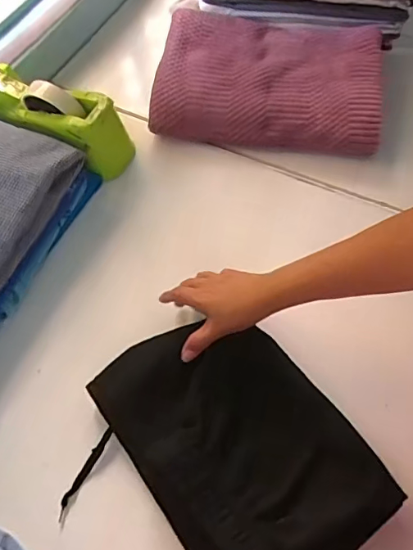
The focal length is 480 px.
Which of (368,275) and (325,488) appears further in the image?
(325,488)

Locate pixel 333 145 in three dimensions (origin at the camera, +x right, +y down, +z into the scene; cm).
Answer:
(18.1, -18.5, 64.9)

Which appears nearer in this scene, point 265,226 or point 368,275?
point 368,275

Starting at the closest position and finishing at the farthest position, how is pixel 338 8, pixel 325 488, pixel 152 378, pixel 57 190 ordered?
pixel 325 488 < pixel 152 378 < pixel 57 190 < pixel 338 8

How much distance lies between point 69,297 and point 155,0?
0.679 metres

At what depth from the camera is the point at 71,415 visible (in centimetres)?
70.3

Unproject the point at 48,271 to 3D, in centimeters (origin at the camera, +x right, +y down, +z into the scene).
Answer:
(-22.3, -1.0, 71.4)

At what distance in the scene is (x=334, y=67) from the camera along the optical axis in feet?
2.175

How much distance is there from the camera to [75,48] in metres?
1.101

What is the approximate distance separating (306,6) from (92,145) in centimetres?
39.3

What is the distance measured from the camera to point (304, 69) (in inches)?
26.39

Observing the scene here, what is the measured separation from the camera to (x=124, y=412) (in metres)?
0.530

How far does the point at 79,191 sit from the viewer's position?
2.097 feet

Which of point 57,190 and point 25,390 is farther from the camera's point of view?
point 25,390

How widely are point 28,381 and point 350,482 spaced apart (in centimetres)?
44.2

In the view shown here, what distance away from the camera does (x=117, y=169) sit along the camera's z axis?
0.680 m

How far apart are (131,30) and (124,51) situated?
0.058 meters

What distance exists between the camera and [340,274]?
0.422m

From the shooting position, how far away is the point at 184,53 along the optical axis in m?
0.683

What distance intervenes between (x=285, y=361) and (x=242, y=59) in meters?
0.436

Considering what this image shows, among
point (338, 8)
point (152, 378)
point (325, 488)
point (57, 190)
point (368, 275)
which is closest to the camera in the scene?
point (368, 275)

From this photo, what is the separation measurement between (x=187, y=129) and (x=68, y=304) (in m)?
0.306

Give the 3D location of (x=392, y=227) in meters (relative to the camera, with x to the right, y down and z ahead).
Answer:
(0.158, -0.041, 0.391)
